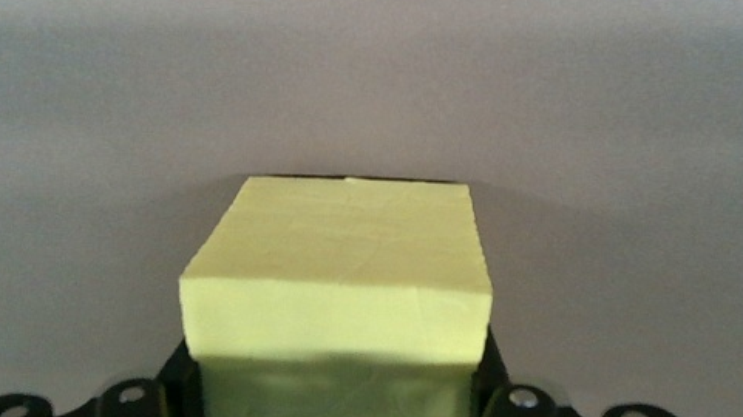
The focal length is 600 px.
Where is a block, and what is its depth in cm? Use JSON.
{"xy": [337, 294], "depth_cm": 11.8}
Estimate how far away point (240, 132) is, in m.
0.18
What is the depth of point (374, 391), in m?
0.12
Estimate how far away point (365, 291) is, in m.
0.12
